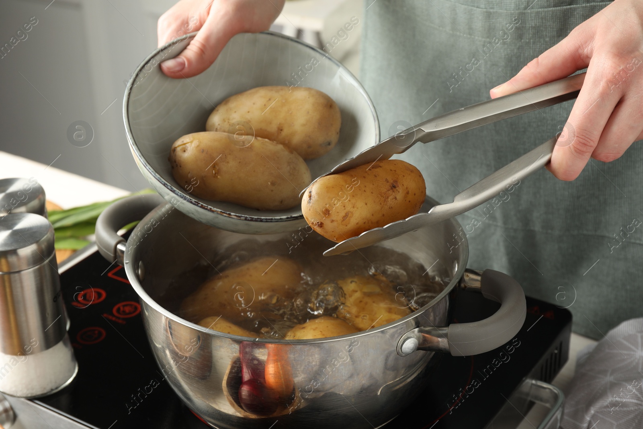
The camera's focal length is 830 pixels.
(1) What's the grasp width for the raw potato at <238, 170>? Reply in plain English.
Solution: Around 0.048 m across.
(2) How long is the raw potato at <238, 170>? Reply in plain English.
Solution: I'd put the raw potato at <238, 170> at 0.101 m.
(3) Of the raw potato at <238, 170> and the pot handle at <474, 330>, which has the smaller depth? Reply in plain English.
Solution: The pot handle.
